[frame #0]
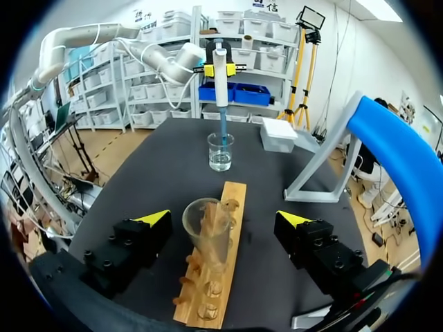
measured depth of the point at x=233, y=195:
0.2m.
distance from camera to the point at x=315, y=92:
1.8m.
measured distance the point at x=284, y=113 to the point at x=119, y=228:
1.8m.
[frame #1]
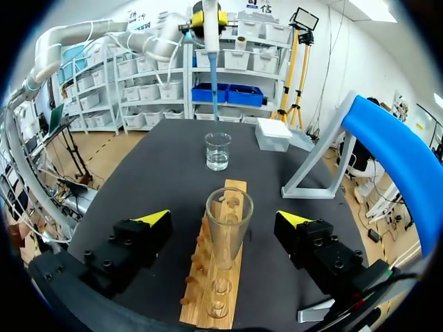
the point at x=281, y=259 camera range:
0.2m.
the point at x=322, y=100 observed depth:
1.9m.
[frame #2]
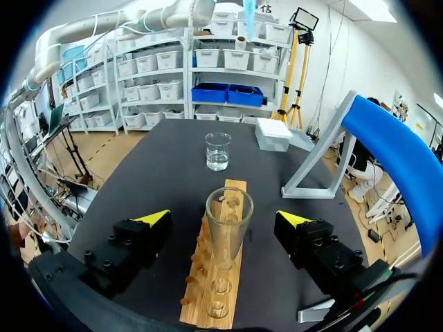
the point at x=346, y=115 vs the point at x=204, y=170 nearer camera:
The point at x=346, y=115.
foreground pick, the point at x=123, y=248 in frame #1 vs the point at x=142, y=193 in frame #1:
The point at x=123, y=248 in frame #1.
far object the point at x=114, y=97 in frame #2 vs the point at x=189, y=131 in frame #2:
The point at x=114, y=97 in frame #2.
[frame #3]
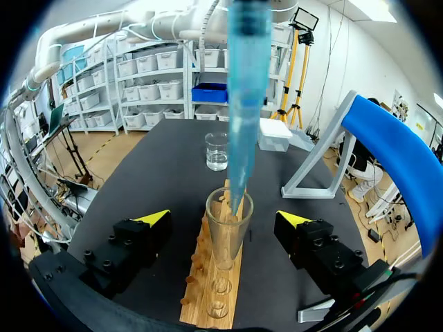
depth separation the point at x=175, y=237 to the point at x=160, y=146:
0.2m.
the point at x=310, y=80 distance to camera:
1.7m.
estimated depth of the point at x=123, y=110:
2.0m.
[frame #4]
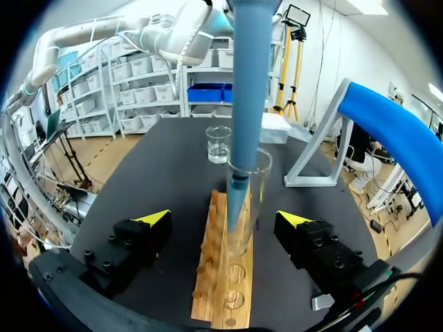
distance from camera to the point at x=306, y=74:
1.7m.
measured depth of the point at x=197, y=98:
1.6m.
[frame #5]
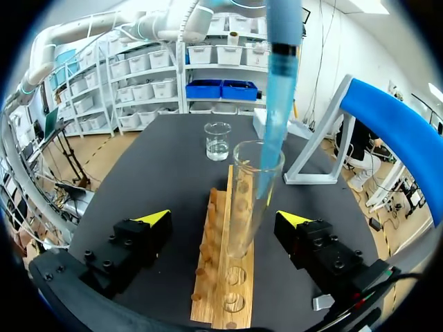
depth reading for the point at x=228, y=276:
0.1m.
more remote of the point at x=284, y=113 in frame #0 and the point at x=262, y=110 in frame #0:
The point at x=262, y=110 in frame #0.
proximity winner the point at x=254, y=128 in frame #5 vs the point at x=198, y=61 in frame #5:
The point at x=254, y=128 in frame #5.
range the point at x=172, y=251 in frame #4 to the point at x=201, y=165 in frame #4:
0.2m.
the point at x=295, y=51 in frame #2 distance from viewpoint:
1.1m.
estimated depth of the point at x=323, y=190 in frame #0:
0.3m.
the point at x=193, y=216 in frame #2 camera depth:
0.3m.
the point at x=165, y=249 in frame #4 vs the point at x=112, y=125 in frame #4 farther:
The point at x=112, y=125 in frame #4.
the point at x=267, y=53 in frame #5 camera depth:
1.2m.
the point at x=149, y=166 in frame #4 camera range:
0.4m.
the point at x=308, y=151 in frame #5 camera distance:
0.3m.
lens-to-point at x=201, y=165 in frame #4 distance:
0.4m.
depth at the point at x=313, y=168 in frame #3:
0.4m.
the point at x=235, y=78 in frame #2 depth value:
1.9m.
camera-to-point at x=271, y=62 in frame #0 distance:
1.3m.
